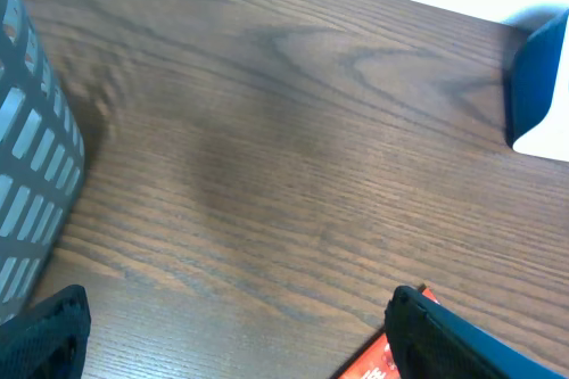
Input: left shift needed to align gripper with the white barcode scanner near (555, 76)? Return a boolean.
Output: False
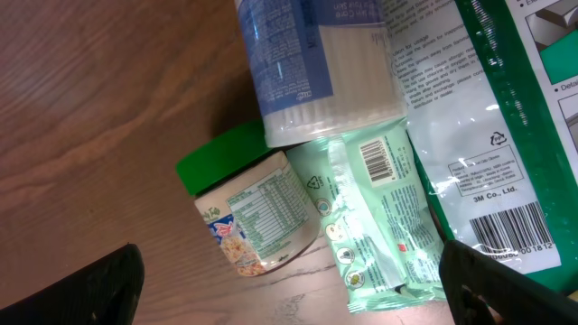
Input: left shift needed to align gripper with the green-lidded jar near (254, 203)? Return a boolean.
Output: True
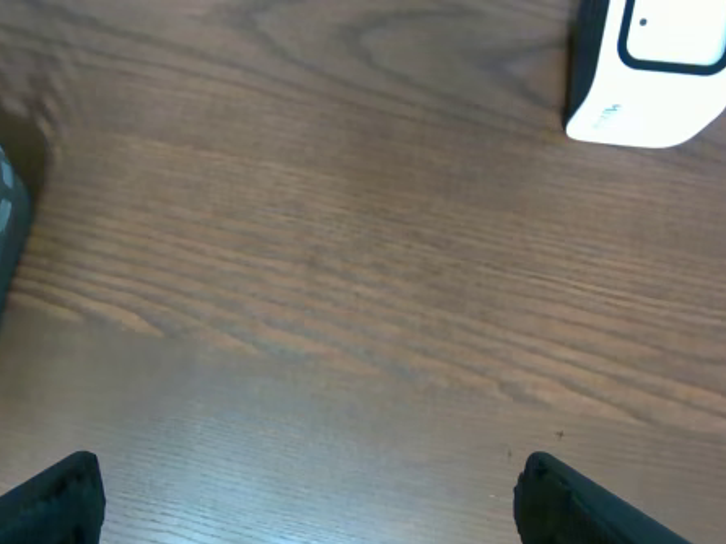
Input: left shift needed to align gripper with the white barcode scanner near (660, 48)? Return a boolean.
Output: False
